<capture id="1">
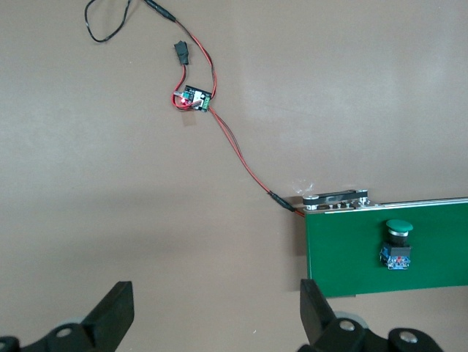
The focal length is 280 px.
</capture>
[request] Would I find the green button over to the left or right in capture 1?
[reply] right
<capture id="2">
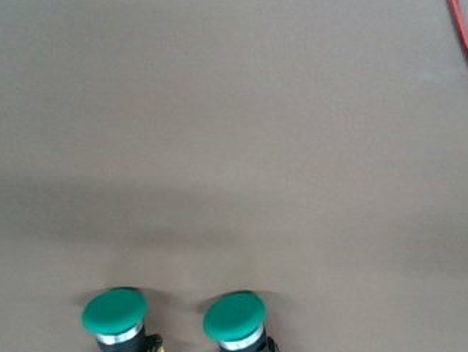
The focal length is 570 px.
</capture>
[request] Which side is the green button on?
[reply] left
